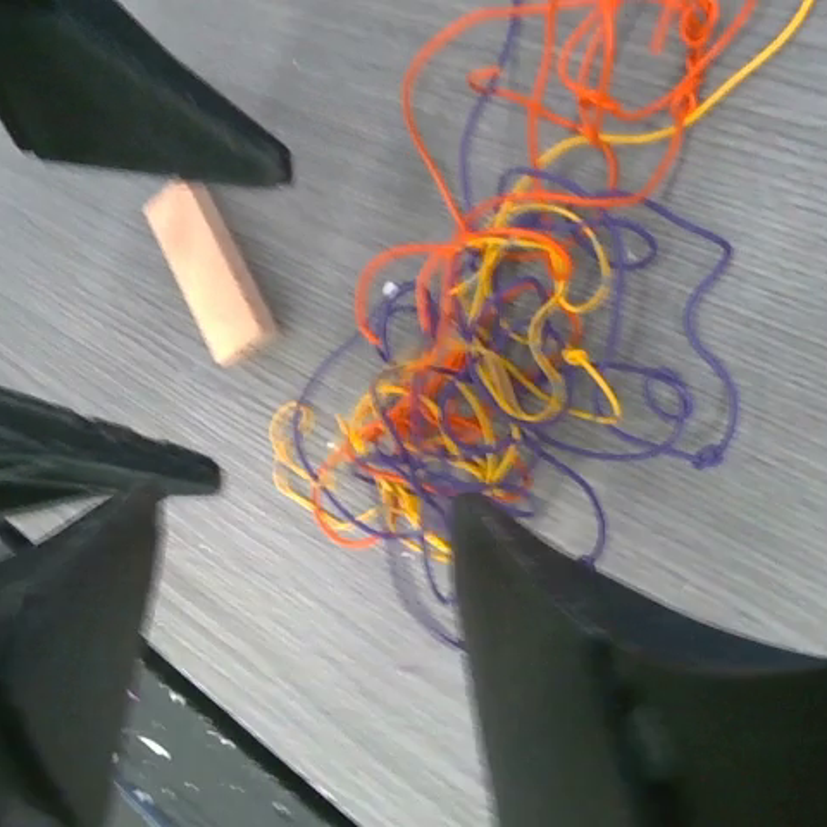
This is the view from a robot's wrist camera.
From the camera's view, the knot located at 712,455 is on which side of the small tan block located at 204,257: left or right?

right

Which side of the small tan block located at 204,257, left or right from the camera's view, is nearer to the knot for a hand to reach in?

right

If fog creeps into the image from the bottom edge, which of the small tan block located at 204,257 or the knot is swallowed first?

the knot

